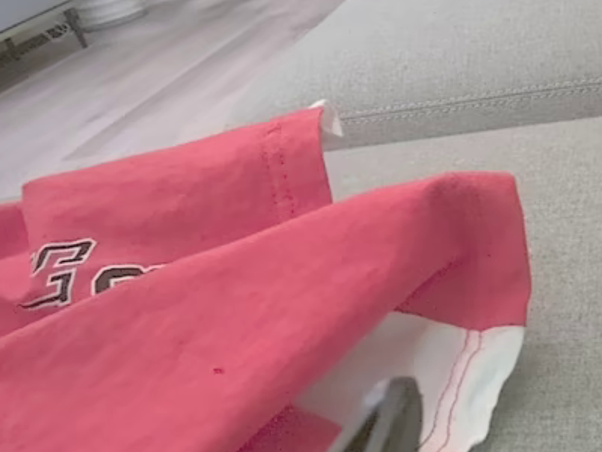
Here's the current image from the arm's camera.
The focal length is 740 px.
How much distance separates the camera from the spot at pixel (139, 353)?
about 21.9 cm

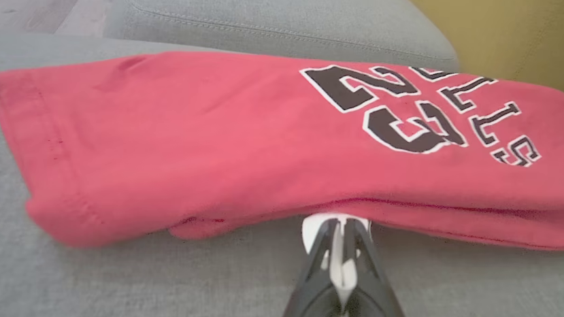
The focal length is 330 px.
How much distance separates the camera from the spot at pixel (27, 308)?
about 12.0 cm

